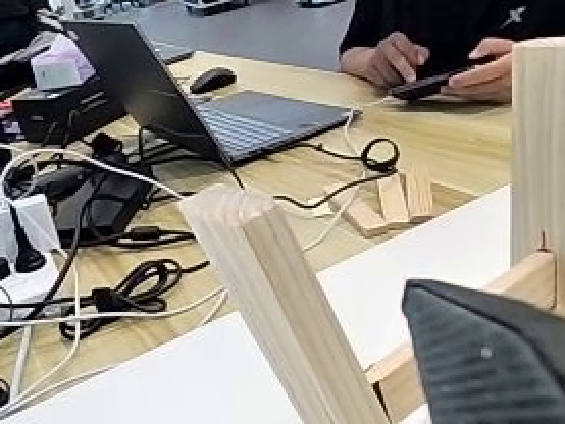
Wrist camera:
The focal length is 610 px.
Is the camera more than 2000mm away from point (276, 135)?
(A) Yes
(B) No
(B) No

Does the gap between the lens and point (529, 115) exceed 740mm?
(A) Yes
(B) No
(B) No

Distance of point (380, 418) from the lens?
(A) 229mm
(B) 487mm
(C) 1034mm
(D) 108mm
(A) 229mm

